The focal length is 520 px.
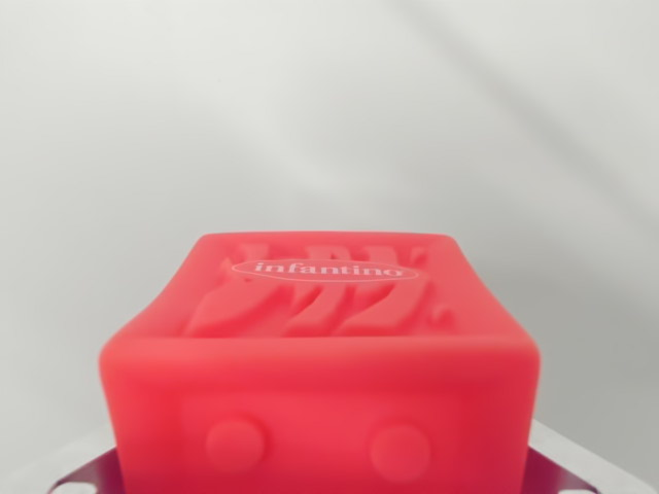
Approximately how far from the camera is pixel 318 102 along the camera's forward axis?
18.1 cm

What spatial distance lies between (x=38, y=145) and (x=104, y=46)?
1.67 inches

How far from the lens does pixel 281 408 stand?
0.068 m

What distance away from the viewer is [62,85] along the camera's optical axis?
180mm

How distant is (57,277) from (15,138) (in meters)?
0.052

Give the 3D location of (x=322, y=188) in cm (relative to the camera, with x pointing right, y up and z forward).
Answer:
(-0.5, 2.2, 19.0)

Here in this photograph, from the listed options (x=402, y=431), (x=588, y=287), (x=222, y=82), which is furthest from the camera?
(x=588, y=287)

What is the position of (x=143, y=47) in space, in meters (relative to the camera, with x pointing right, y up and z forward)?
(-0.065, 0.068, 0.176)

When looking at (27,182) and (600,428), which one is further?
(600,428)

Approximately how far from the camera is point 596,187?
0.190 m

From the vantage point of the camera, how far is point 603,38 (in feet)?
0.577

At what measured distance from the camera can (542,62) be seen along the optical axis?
17.8cm

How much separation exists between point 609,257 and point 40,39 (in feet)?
0.706

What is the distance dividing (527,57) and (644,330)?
4.53 inches

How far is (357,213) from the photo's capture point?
192mm

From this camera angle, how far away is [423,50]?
0.580 ft

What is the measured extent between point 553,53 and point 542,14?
1.3 cm

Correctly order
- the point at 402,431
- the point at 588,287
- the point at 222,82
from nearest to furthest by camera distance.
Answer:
the point at 402,431, the point at 222,82, the point at 588,287

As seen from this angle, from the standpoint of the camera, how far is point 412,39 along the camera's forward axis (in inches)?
6.93

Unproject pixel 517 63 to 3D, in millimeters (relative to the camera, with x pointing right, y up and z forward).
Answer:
(61, 63, 178)

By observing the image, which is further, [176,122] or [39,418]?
[39,418]

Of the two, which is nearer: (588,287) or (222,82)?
(222,82)

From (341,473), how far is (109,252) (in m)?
0.154
